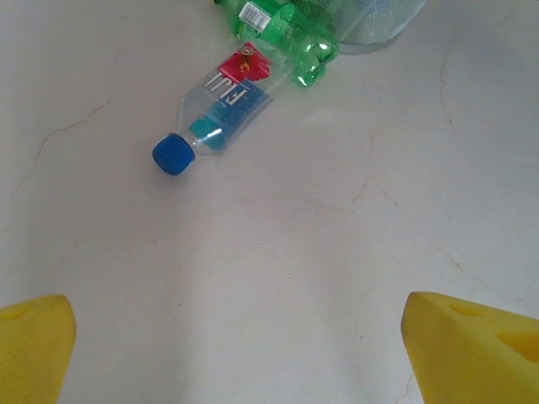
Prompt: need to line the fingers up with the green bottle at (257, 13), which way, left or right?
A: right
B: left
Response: A

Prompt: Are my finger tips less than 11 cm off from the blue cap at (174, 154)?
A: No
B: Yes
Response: A

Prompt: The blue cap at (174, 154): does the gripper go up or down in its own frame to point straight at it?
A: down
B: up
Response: A

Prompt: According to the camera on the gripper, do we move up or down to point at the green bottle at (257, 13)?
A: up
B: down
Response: A

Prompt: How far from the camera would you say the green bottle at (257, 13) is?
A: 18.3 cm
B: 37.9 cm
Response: B

